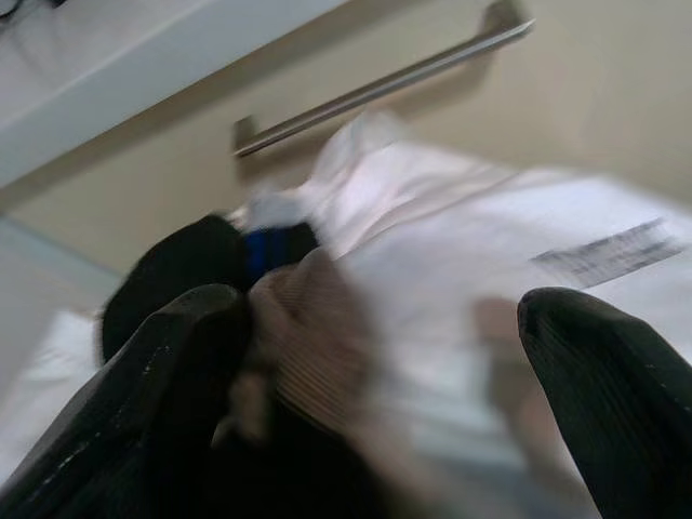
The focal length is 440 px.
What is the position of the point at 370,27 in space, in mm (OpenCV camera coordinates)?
(11, -128, 243)

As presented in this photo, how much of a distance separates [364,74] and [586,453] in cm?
24.3

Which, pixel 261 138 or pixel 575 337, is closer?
pixel 575 337

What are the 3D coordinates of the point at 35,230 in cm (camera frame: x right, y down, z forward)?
(-25.9, -2.3, 35.8)

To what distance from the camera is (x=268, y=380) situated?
9.2 centimetres

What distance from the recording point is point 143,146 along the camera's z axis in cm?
32.0

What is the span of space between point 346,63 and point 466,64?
72 mm

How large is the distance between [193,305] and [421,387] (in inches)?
2.35

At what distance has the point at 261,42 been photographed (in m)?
0.242

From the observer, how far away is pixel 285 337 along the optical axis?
0.095 m

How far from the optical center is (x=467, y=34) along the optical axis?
248 mm

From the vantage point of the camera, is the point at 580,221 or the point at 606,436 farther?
the point at 580,221

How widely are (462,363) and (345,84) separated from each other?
213 mm

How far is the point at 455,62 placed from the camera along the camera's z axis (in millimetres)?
256

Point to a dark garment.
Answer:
(195,270)

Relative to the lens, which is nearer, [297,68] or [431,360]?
[431,360]

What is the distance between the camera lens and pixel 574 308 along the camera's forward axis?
8.1 centimetres

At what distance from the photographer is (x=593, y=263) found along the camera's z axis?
14.0 centimetres
